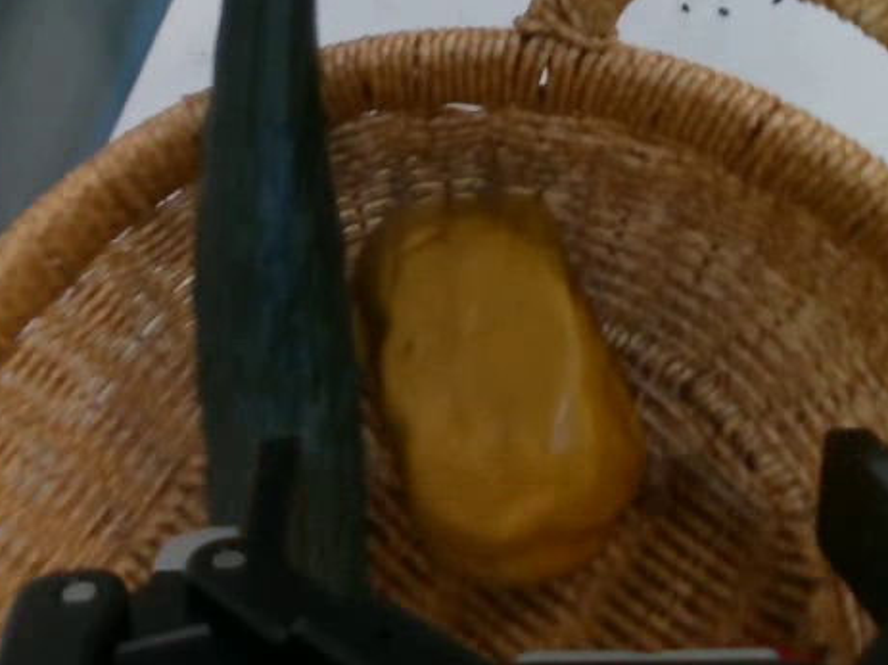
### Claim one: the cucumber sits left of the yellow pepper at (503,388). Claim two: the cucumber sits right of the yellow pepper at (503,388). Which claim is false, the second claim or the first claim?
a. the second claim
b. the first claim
a

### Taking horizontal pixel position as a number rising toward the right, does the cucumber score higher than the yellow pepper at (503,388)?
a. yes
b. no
b

